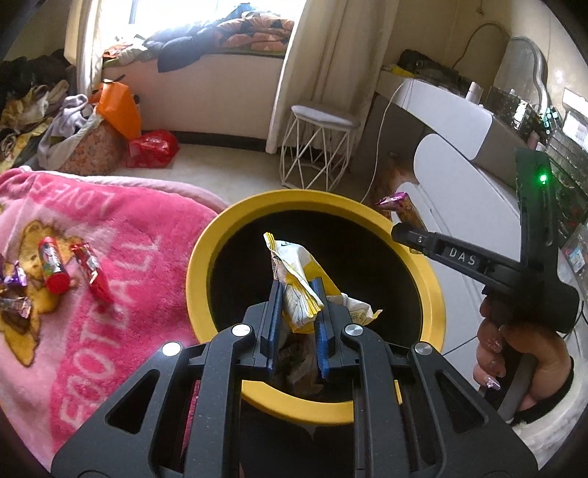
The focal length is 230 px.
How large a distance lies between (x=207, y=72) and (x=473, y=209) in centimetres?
145.2

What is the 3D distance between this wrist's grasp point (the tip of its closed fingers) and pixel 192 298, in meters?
0.087

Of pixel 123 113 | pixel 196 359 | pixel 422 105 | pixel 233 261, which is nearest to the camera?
pixel 196 359

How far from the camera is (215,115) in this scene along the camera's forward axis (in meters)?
1.255

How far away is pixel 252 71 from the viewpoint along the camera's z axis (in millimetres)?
1051

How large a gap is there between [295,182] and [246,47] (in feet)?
2.851

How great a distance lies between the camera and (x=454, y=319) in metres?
0.399

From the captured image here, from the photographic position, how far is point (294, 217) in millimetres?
298

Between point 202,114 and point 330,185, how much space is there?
95.0cm

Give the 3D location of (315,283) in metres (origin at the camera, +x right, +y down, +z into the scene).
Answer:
(0.011, 0.025, 0.111)

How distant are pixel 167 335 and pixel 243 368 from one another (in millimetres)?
148

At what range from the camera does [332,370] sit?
2.56 inches

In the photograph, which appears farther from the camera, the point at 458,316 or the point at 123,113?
the point at 123,113

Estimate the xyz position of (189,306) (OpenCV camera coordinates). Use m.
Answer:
(-0.080, 0.056, 0.155)

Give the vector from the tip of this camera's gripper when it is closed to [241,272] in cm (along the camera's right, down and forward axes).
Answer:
(-6.1, 1.0, 12.9)

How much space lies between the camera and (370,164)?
137.1 cm

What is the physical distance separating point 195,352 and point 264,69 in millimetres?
1394

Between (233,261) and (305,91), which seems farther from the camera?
(305,91)

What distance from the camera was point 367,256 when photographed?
31.1 cm

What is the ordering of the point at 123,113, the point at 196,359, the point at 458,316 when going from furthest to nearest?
the point at 123,113 → the point at 458,316 → the point at 196,359

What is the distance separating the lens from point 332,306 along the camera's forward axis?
3.85 inches

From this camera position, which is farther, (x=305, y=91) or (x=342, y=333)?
(x=305, y=91)

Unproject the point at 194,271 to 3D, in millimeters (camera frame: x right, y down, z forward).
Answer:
(-86, 32, 180)

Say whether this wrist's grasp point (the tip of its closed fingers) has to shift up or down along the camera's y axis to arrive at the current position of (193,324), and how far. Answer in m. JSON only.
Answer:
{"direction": "down", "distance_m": 0.032}

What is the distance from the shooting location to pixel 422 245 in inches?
6.31

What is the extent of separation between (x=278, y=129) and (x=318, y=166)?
0.382m

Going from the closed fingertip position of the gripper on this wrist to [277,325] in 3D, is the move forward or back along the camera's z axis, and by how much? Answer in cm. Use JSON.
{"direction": "back", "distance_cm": 4.6}
